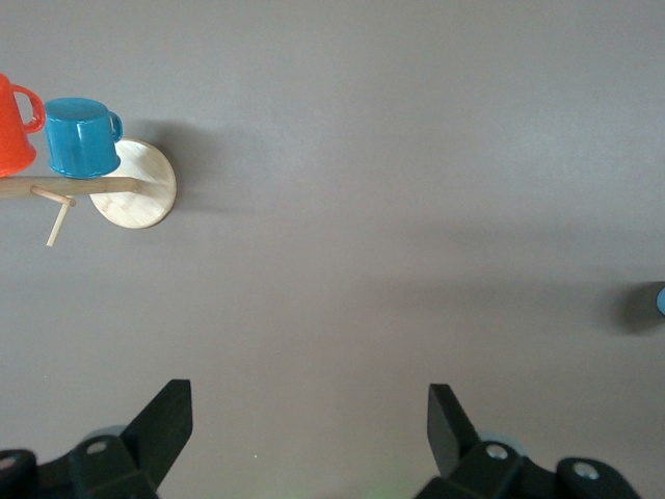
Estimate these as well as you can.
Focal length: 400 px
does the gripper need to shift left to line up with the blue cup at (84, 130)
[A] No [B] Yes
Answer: B
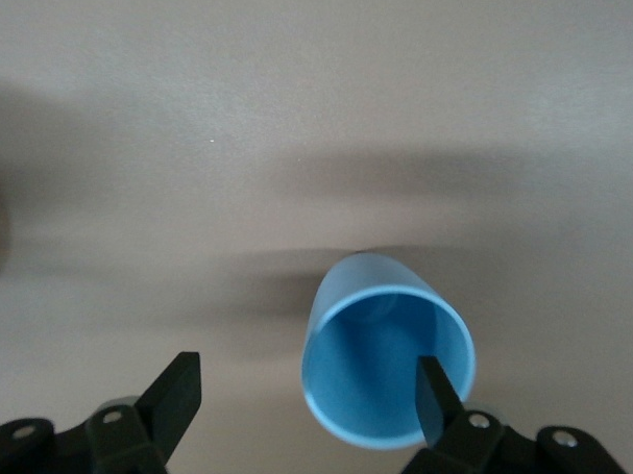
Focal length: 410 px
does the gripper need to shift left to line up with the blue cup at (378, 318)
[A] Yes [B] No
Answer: B
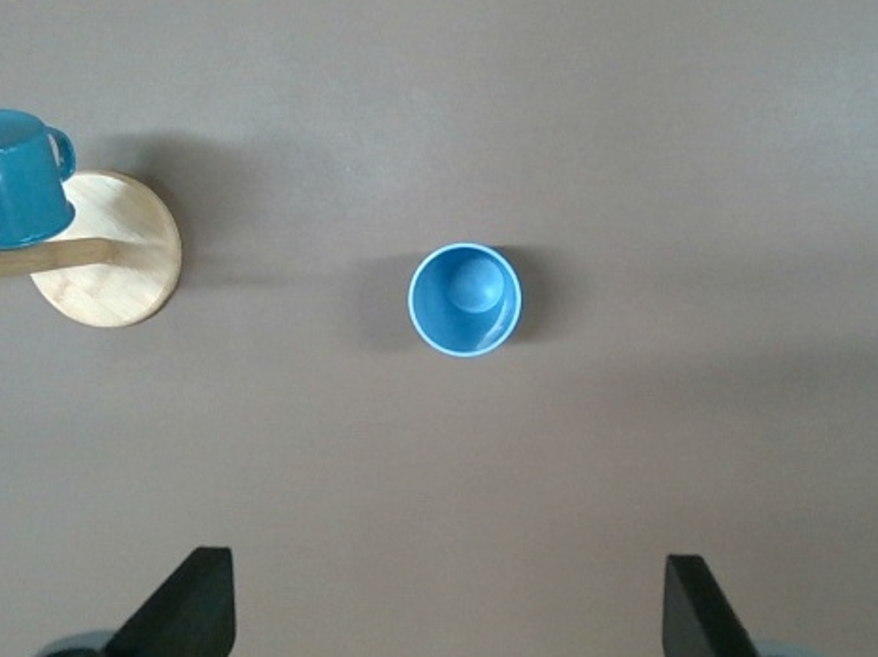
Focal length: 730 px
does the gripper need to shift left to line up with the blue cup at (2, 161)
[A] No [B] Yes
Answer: B
